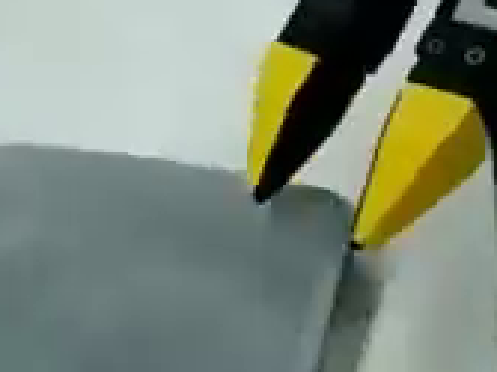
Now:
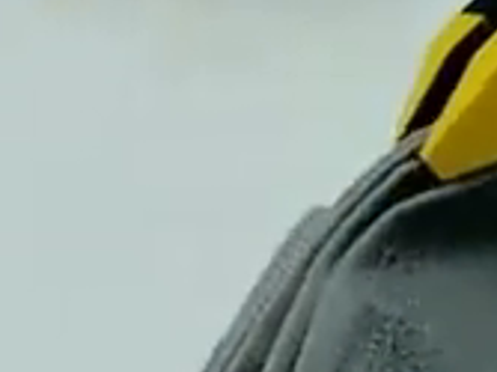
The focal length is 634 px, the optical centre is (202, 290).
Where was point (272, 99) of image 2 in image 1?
out of view
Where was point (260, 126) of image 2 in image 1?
out of view
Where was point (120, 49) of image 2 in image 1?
out of view
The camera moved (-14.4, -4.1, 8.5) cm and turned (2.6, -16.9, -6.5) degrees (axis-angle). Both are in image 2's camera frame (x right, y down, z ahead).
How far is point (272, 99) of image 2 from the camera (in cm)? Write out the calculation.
In image 1: out of view, so can't triangulate
Estimated depth ~ 32.8 cm
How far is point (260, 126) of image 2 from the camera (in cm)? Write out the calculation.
In image 1: out of view, so can't triangulate
Estimated depth ~ 30.9 cm
